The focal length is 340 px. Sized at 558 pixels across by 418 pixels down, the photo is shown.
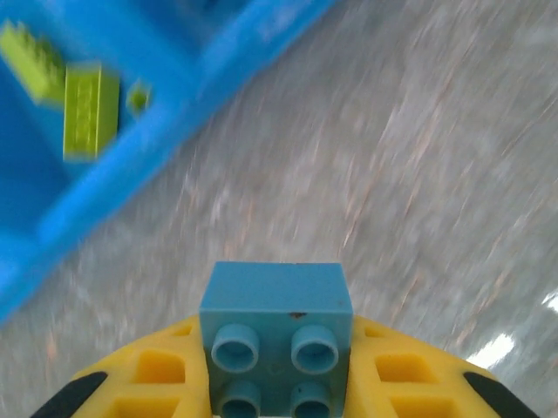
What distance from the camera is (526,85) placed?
7.44 inches

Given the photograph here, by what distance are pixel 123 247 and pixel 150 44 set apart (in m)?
0.167

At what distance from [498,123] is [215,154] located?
179 mm

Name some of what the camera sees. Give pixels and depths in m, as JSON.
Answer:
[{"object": "dusty blue brick", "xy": [275, 335], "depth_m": 0.069}]

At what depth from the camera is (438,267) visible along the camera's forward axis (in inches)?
8.02

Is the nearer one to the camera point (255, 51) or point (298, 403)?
point (298, 403)

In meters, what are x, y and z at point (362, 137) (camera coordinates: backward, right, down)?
(-0.215, 0.050, -0.044)

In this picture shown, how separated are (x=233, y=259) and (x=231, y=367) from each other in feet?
0.580

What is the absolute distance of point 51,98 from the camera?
0.252 m

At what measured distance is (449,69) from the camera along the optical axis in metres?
0.200

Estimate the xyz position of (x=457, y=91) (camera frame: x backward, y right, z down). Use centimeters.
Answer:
(-19.9, 10.3, -6.8)

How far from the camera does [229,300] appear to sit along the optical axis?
2.76 inches

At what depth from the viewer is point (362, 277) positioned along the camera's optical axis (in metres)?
0.217

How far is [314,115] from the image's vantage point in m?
0.224

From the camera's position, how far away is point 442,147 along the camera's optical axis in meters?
0.202

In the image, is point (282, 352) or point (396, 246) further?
point (396, 246)
